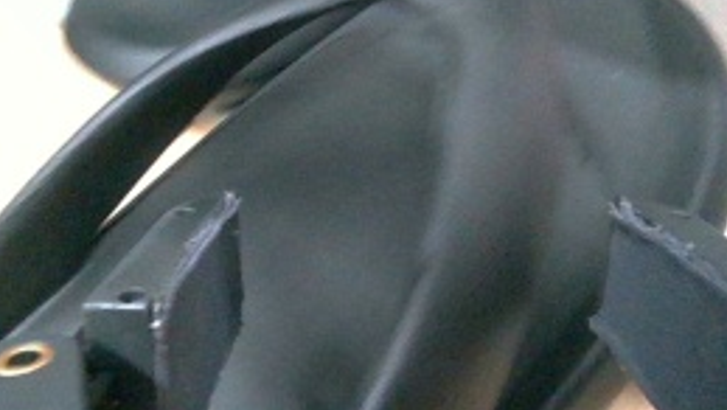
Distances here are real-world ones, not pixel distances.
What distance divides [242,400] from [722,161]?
0.146 m

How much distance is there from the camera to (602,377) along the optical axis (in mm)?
124

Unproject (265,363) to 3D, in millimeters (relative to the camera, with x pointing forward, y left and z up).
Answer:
(142, 23, -37)

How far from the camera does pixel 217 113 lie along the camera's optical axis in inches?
7.97

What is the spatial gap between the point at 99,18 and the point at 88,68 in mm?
17

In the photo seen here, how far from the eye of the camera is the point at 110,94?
21.3cm

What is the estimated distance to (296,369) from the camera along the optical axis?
0.461ft

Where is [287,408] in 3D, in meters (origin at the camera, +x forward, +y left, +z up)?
(0.131, 0.016, -0.044)

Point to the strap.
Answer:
(470,54)

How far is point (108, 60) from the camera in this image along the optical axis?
6.84 inches

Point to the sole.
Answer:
(357, 155)

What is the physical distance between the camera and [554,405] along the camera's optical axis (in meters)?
0.117

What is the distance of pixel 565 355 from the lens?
0.415 feet

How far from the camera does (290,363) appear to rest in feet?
0.466
